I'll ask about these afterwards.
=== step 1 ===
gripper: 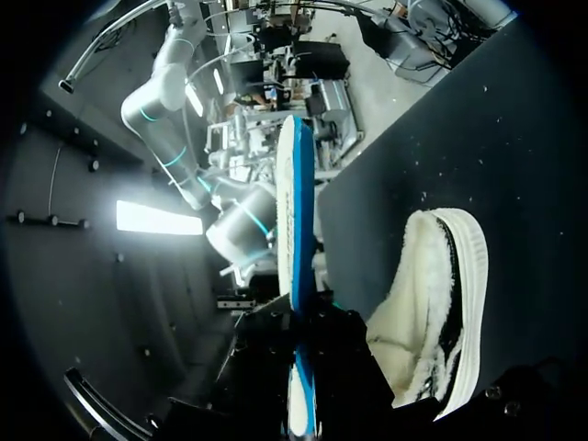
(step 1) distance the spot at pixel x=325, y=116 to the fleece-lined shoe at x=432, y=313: 2.0m
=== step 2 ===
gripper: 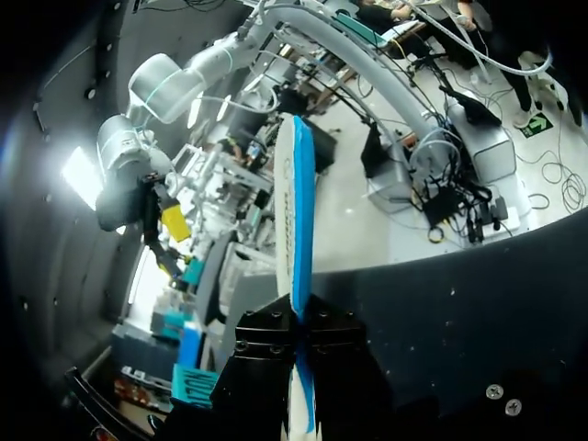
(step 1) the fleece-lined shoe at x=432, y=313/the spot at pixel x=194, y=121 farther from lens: The spot at pixel x=194, y=121
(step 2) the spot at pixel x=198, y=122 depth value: 4.3m
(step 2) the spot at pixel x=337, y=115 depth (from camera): 2.7m
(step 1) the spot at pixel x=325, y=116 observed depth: 1.7m
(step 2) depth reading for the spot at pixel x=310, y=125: 2.0m
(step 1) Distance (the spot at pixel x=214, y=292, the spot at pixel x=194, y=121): 4.5m
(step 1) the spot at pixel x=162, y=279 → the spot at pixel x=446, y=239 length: 3.8m
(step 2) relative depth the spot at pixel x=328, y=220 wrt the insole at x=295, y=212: 1.6m
